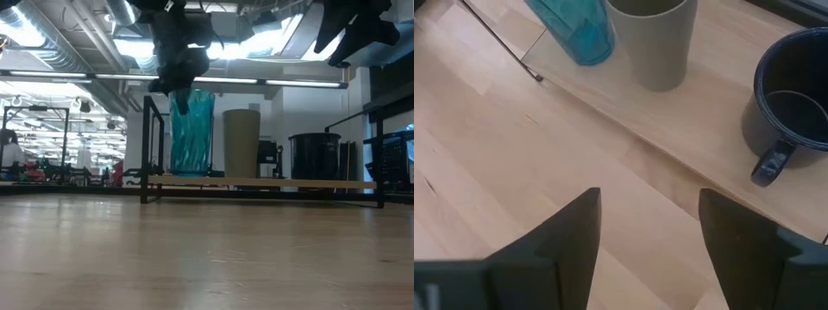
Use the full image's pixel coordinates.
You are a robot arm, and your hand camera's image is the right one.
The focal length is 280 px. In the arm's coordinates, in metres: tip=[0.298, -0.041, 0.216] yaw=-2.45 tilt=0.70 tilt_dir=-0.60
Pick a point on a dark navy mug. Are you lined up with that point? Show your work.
Dark navy mug: pixel (824, 89)
Where the gripper would land if it went straight down: (685, 232)
Offset right in the image ≈ 0.145 m
Offset up in the image ≈ 0.132 m
Image right, in the arm's axes = (cos(yaw), sin(yaw)) = (cos(-2.45), sin(-2.45)) = (-0.770, -0.638)
Image up, in the arm's axes = (-sin(yaw), cos(yaw)) = (0.638, -0.770)
Move = offset right · image right + offset up · image up = 0.145 · (-0.770, -0.638) + 0.132 · (0.638, -0.770) = (-0.027, -0.194) m
Target = tip + move = (0.298, -0.041) + (-0.027, -0.194) = (0.271, -0.235) m
Length of the move = √((-0.027)² + (-0.194)²) = 0.196 m
Lined up (within 0.02 m)? 0.196 ≥ 0.02, so no
